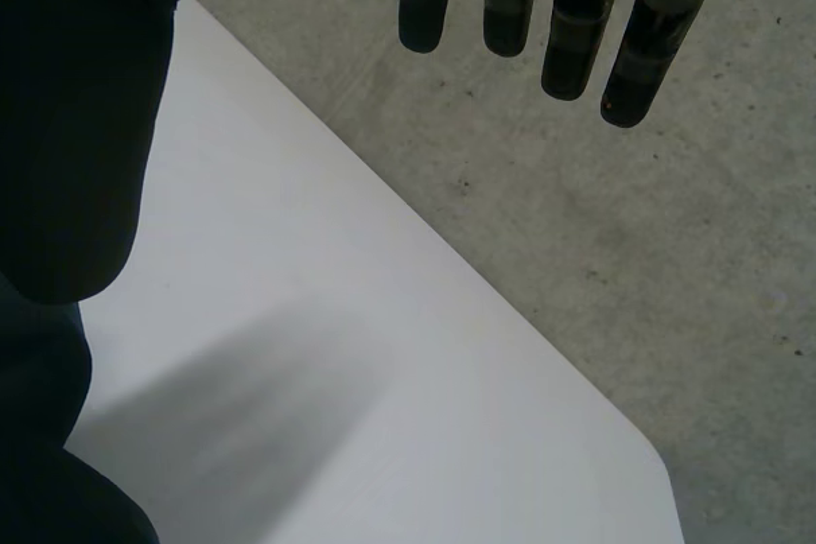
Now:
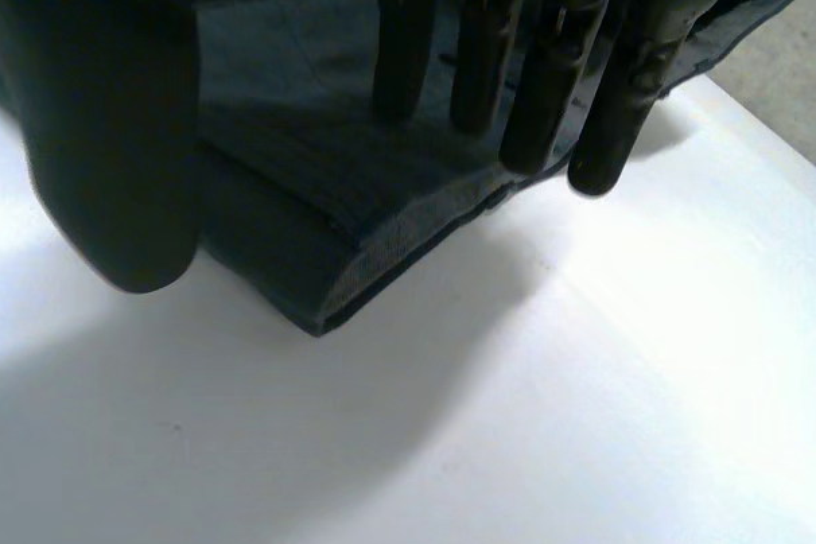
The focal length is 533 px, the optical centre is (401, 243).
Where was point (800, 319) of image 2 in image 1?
[478, 531]
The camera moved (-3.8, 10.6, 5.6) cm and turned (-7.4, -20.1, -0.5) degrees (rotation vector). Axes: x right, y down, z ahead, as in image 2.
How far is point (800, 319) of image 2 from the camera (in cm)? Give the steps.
Match in image 1: (478, 531)
Lens distortion: small
Without the rotation = (478, 531) rotated by (7.4, 20.1, 0.5) degrees = (674, 476)
Disparity in y = 476 - 319 = 157 px
Pixels from centre = 476 - 243 = 233 px
Depth = (focal length * move down - pixels from centre * move ahead) / disparity = (533 * 10.6 - 233 * 5.6) / 157 = (5649.8 - 1304.8) / 157 = 4345 / 157 = 27.7 cm
